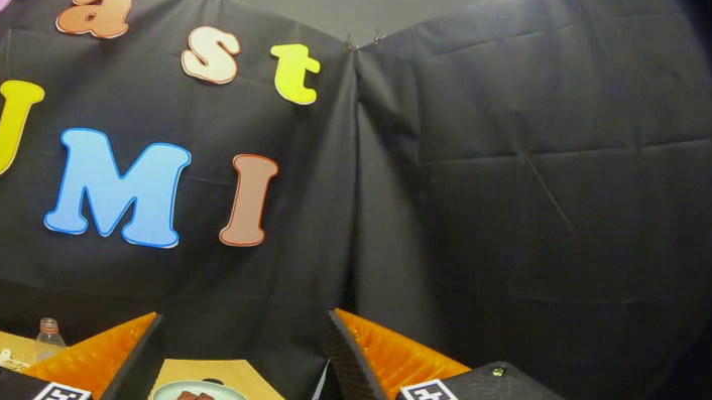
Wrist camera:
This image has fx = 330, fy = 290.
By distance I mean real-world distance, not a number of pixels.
Say how far the spot at pixel 309,3 is from the spot at pixel 41,346. Roughly is fine. Answer: Approximately 185 centimeters.
How far off is the spot at pixel 100,296 from the spot at pixel 285,168? Roughly is fine. Answer: Approximately 73 centimeters.
Any idea how far the spot at pixel 471,221 is from the spot at pixel 277,236? Roughly is fine. Answer: Approximately 60 centimeters.
